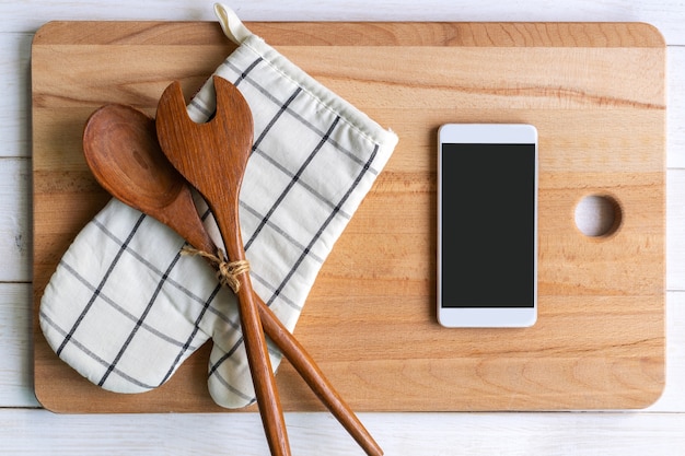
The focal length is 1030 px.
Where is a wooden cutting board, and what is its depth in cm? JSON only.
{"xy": [399, 210], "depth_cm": 71.0}
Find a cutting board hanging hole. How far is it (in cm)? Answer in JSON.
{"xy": [599, 215], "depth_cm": 72.3}
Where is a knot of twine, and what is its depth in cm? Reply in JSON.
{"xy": [222, 266], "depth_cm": 67.0}
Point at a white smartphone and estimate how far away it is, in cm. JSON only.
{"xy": [487, 224], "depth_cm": 70.3}
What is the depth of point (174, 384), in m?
0.710
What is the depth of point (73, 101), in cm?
70.3
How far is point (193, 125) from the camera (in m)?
0.673
